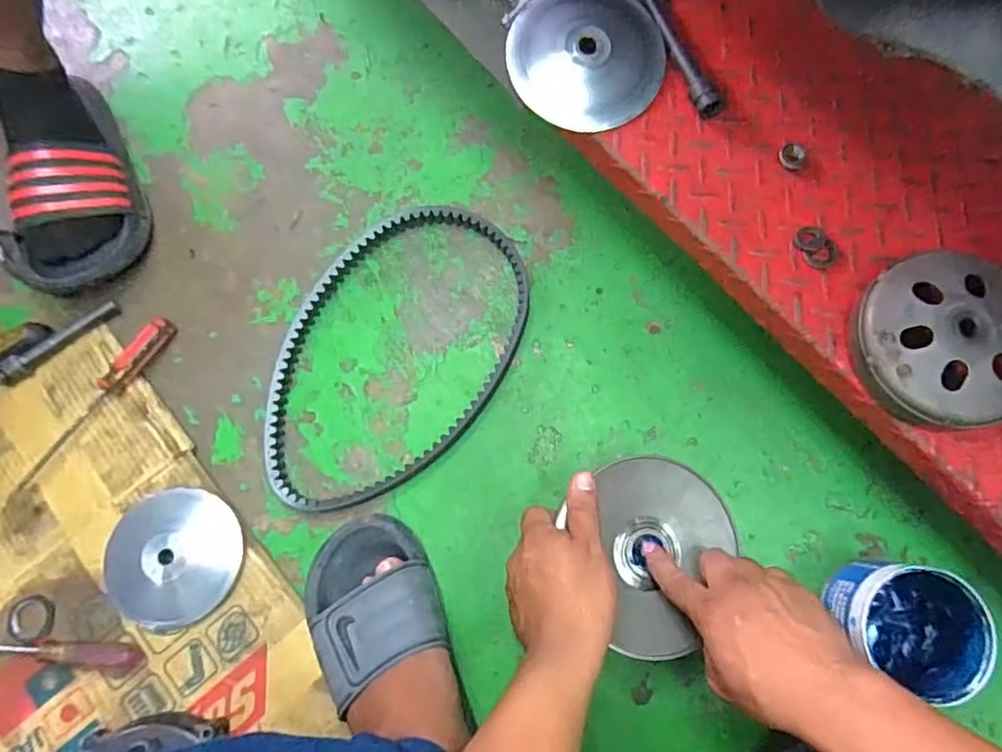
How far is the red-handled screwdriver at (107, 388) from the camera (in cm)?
60.8
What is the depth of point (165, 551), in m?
0.56
